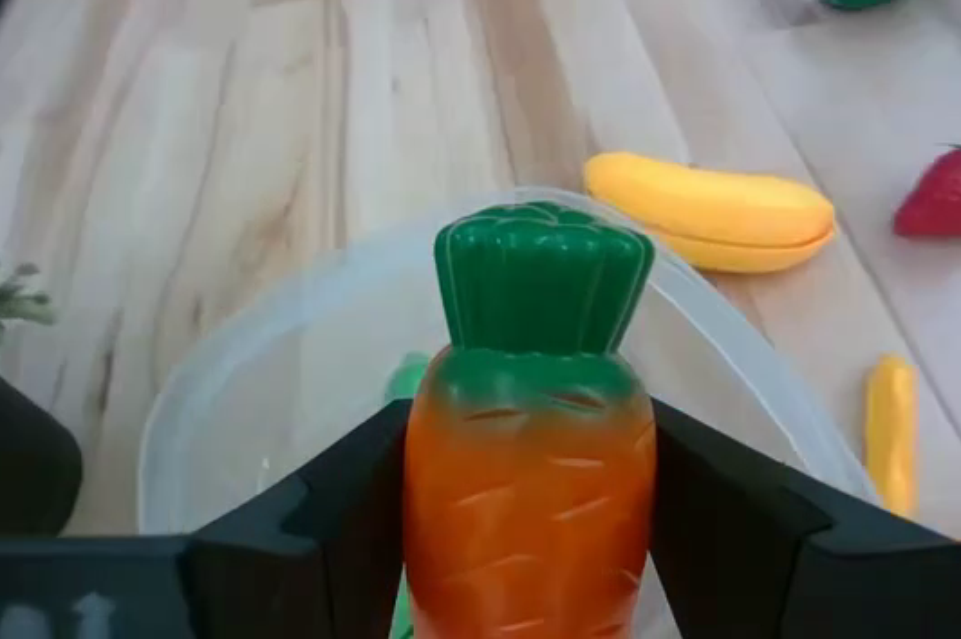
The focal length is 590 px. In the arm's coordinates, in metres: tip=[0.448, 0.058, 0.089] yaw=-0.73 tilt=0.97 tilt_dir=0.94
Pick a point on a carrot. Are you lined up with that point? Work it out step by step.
Carrot: pixel (531, 461)
Going straight down, the gripper lands at: (516, 422)
Offset right in the picture: about 0.003 m
Offset up in the picture: about -0.018 m
Picture right, in the arm's axes = (cos(yaw), sin(yaw)) = (cos(-0.73), sin(-0.73)) = (0.745, -0.667)
Picture up, in the arm's axes = (-sin(yaw), cos(yaw)) = (0.667, 0.745)
Move = offset right * picture right + offset up * picture up = 0.003 * (0.745, -0.667) + (-0.018) * (0.667, 0.745) = (-0.010, -0.015) m
Target = tip + move = (0.448, 0.058) + (-0.010, -0.015) = (0.438, 0.043) m
Length of the move = sqrt((-0.010)^2 + (-0.015)^2) = 0.018 m
Lined up (within 0.02 m)? 0.018 < 0.02, so yes
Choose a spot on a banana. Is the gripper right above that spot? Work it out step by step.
Banana: pixel (714, 210)
Going straight down, the gripper lands at: (516, 422)
Offset right in the picture: about 0.072 m
Offset up in the picture: about 0.106 m
Picture right, in the arm's axes = (cos(yaw), sin(yaw)) = (cos(-0.73), sin(-0.73)) = (0.745, -0.667)
Picture up, in the arm's axes = (-sin(yaw), cos(yaw)) = (0.667, 0.745)
Move = offset right * picture right + offset up * picture up = 0.072 * (0.745, -0.667) + 0.106 * (0.667, 0.745) = (0.124, 0.031) m
Target = tip + move = (0.448, 0.058) + (0.124, 0.031) = (0.572, 0.089) m
Length of the move = sqrt(0.124^2 + 0.031^2) = 0.128 m
Lined up (within 0.02 m)? 0.128 >= 0.02, so no
